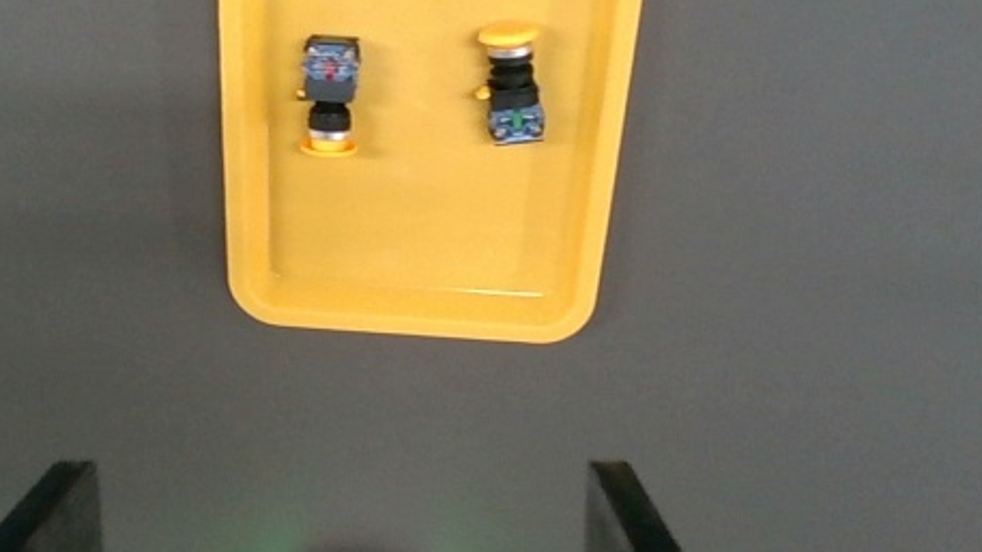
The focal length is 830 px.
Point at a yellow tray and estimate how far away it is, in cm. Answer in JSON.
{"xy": [435, 233], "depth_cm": 61.2}
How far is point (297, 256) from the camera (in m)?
0.626
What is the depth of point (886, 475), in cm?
66.5
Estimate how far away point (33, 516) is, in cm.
12.9
